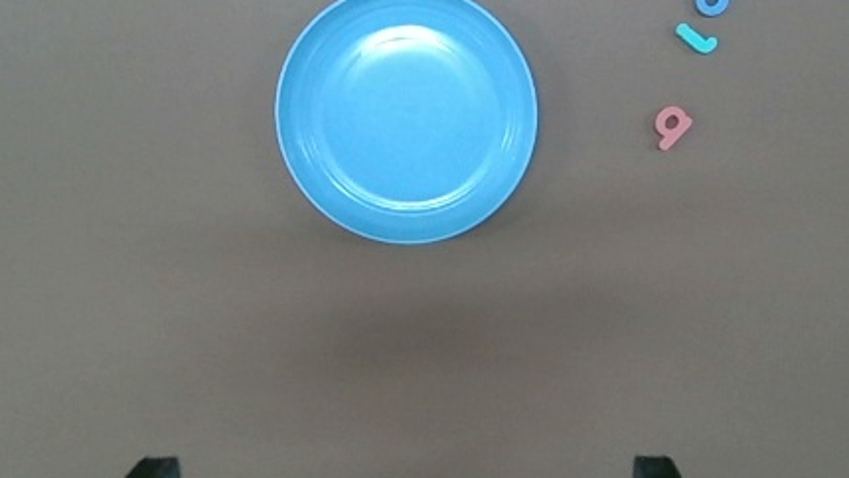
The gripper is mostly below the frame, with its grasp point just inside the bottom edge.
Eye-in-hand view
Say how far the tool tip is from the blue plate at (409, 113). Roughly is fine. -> That's about 18 inches.
